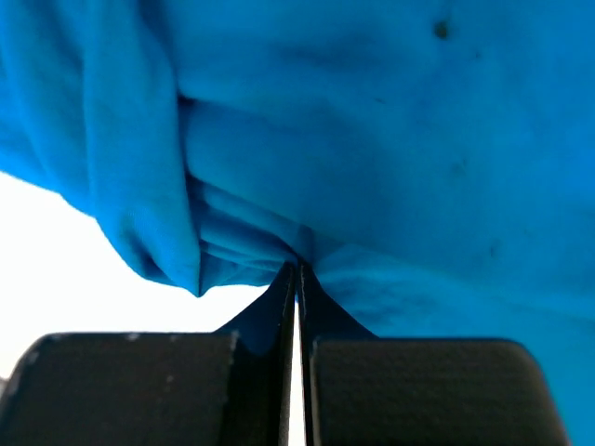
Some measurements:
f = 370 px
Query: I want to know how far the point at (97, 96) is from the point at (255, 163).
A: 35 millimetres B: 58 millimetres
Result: B
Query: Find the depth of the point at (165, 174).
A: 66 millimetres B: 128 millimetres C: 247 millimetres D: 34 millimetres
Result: B
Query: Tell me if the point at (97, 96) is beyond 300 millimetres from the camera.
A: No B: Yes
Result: A
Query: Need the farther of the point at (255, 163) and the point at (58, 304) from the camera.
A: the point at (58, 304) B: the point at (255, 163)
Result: A
